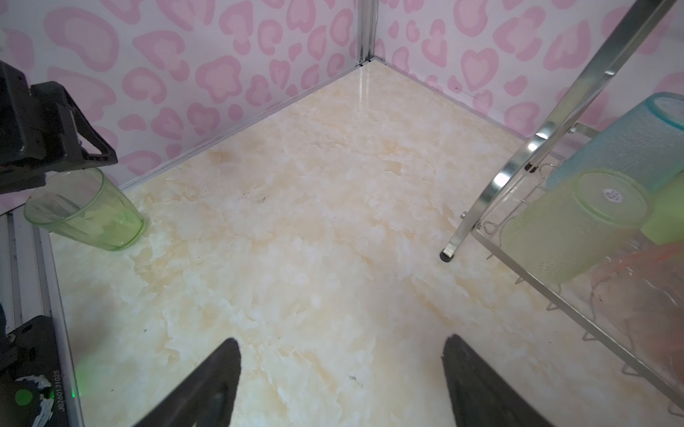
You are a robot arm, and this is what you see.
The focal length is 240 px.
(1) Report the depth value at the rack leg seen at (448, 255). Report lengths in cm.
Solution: 31 cm
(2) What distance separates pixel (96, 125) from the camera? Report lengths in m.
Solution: 0.39 m
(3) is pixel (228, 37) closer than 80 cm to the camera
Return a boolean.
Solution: True
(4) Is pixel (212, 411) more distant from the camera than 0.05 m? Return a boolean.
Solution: True
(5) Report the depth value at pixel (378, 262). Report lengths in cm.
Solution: 33 cm
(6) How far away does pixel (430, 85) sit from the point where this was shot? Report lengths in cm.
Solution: 56 cm
